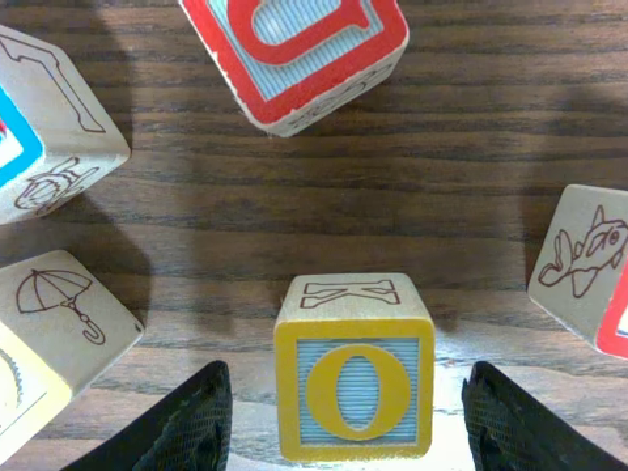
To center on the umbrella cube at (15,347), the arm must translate left.
